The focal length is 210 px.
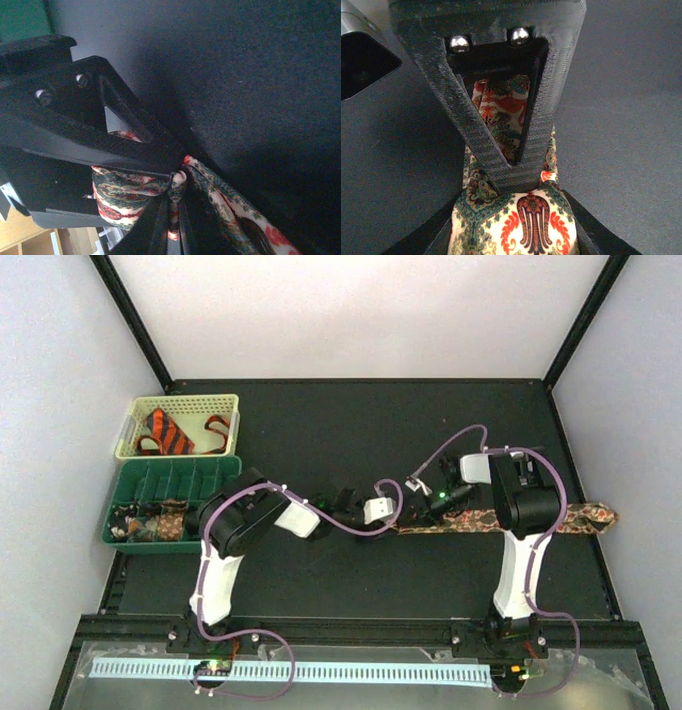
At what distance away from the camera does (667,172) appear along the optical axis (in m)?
0.110

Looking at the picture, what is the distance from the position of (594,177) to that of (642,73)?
0.326ft

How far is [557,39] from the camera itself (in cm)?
6.8

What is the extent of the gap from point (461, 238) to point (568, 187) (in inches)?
2.33

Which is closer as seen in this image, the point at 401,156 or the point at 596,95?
the point at 401,156

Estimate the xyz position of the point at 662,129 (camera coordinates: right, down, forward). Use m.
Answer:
(0.092, 0.000, 0.126)

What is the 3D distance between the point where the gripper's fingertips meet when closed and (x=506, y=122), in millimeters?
38

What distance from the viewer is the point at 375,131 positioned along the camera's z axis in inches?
4.74

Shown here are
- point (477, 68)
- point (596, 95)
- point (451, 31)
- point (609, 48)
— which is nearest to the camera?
point (451, 31)

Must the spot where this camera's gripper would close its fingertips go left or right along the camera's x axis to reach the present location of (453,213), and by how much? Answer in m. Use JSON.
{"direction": "left", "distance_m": 0.020}

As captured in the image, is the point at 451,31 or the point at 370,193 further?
the point at 370,193

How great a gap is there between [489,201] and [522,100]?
5.5cm

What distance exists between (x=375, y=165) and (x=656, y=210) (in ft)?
0.467

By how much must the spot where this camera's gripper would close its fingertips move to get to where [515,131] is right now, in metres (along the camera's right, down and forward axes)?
(0.001, -0.032, 0.006)

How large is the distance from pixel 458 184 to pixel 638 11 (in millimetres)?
235

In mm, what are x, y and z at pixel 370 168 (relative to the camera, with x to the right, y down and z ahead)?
(-74, 20, 107)

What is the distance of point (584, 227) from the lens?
0.198 feet

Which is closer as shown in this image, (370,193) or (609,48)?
(370,193)

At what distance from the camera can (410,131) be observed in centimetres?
12.1

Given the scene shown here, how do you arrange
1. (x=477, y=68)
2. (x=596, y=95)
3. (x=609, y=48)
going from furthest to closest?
(x=609, y=48) > (x=596, y=95) > (x=477, y=68)

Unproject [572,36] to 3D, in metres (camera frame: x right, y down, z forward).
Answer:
(0.021, -0.031, 0.070)

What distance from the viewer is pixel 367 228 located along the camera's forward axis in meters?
0.091

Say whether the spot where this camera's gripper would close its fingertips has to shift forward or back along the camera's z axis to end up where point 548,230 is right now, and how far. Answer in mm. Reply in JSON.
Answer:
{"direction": "back", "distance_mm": 28}

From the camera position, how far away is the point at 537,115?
7.7cm

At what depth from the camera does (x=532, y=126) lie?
3.07 inches

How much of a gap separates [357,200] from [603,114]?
142 mm

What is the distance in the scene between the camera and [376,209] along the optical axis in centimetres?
9.6
